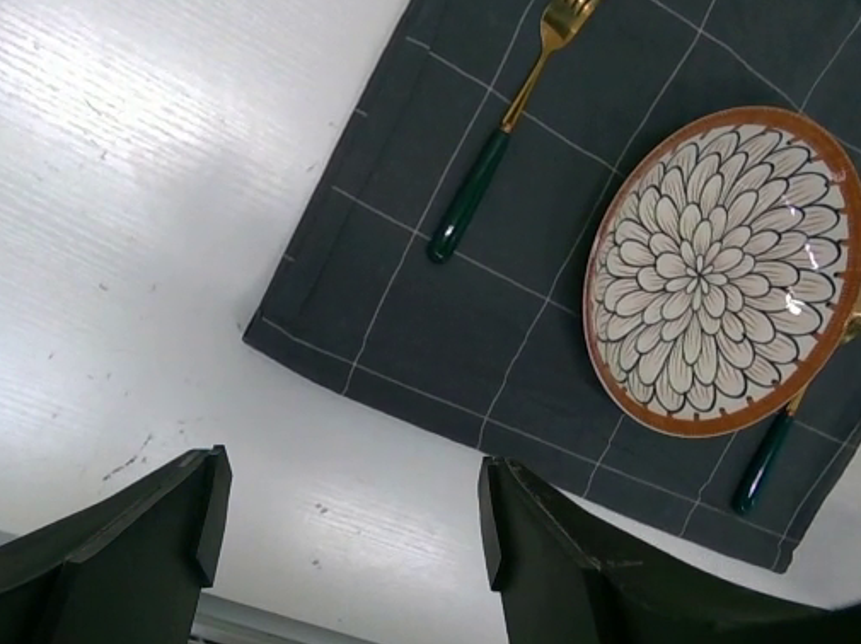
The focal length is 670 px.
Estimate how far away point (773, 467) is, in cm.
51.6
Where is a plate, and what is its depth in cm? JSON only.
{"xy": [723, 281], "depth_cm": 44.8}
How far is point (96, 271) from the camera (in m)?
0.363
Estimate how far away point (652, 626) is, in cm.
6.2
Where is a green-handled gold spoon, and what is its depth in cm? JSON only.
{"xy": [745, 498], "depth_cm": 51.2}
